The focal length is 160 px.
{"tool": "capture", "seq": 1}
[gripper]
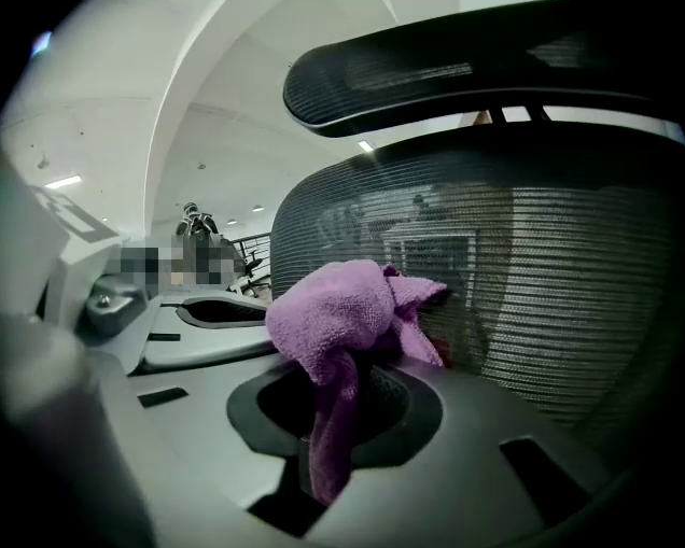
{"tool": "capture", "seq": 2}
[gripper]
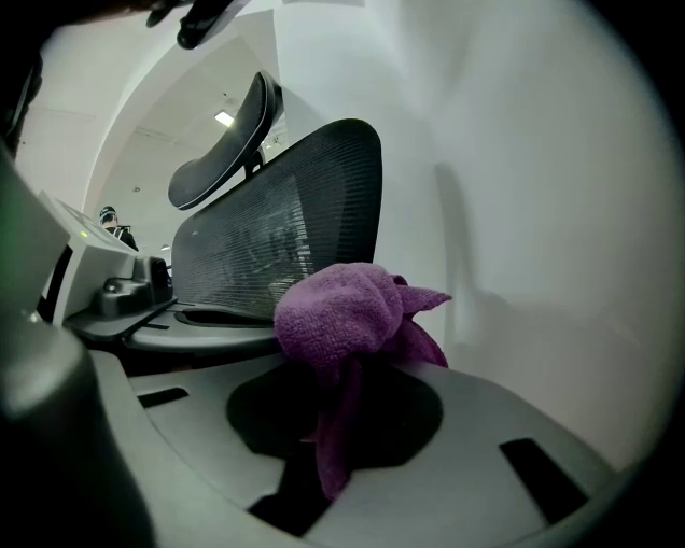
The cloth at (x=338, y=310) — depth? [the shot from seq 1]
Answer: 7.8 cm
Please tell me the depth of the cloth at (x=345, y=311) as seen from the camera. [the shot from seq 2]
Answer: 8.3 cm
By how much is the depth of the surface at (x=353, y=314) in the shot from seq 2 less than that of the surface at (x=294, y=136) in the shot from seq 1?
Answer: 292.9 cm
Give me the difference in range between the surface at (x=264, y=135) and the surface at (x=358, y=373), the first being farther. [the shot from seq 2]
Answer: 7.4 cm
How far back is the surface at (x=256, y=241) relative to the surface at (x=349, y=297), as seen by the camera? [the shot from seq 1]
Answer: 350.2 cm
